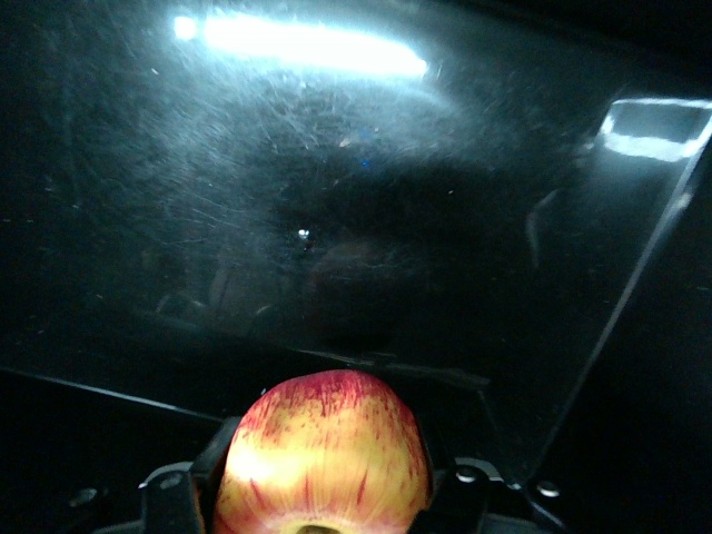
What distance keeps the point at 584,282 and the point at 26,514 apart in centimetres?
25.9

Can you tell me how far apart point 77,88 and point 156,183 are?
4.7 cm

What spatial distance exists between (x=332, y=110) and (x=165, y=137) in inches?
2.82

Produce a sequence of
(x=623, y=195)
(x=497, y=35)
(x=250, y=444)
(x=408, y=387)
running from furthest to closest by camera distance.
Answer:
(x=408, y=387) > (x=623, y=195) > (x=497, y=35) > (x=250, y=444)

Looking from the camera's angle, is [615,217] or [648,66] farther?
[615,217]

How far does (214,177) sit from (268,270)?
0.157ft

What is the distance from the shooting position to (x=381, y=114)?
0.585 ft

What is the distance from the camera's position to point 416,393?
8.78 inches

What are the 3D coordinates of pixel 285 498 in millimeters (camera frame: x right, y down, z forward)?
(-20, 61, 115)

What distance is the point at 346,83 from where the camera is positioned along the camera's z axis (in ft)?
0.573

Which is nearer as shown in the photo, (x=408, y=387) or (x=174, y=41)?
(x=174, y=41)

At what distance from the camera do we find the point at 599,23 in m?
0.156

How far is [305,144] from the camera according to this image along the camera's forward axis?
0.182 meters

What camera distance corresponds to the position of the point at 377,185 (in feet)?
0.619

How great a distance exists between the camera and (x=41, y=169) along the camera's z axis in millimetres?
189

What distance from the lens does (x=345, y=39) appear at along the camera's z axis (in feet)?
0.555

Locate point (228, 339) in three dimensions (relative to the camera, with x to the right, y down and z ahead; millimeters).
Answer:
(-65, 34, 214)
